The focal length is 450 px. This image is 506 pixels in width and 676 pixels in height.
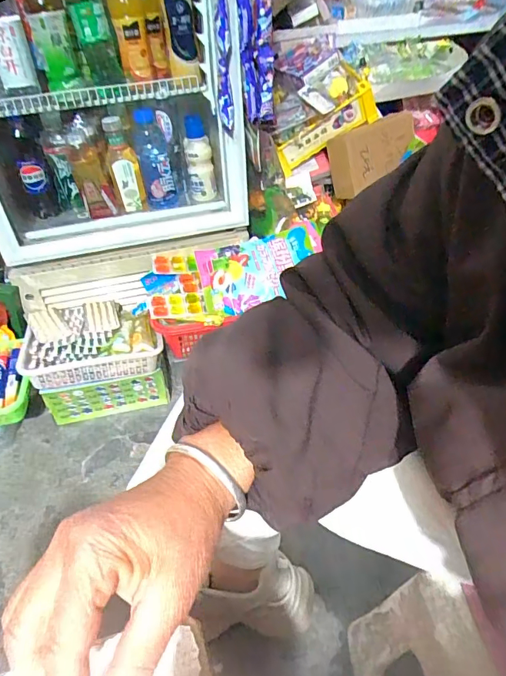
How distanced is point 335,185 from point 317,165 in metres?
0.092

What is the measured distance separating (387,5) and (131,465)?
1.405 m

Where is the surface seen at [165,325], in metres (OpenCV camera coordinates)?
(-0.168, -0.025, 0.859)

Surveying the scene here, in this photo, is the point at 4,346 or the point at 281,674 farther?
the point at 4,346

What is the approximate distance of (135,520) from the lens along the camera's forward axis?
217 millimetres

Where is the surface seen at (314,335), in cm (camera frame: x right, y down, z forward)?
(4.1, -0.2, 29.6)

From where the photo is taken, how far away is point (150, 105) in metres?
0.861

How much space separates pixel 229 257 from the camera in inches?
35.74

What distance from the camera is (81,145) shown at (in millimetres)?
864

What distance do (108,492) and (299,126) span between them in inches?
35.64

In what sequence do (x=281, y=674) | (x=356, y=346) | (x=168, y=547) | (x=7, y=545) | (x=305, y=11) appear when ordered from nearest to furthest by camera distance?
1. (x=168, y=547)
2. (x=356, y=346)
3. (x=281, y=674)
4. (x=7, y=545)
5. (x=305, y=11)

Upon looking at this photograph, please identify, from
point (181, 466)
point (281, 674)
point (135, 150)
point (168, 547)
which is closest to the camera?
point (168, 547)

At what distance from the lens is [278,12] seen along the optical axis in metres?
1.034

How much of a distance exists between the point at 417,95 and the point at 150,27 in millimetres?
741

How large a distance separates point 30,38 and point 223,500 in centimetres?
84.2

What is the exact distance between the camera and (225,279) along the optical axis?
894 millimetres

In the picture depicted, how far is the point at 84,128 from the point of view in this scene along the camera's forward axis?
2.846 feet

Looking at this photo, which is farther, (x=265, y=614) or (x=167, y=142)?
(x=167, y=142)

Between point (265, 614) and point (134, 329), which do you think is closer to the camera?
point (265, 614)

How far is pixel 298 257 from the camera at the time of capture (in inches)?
35.36

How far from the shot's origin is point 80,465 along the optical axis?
873 mm

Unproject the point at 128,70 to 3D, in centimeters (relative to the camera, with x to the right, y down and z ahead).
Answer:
(-23.4, -50.2, 81.0)

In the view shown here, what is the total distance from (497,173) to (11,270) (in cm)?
94.3
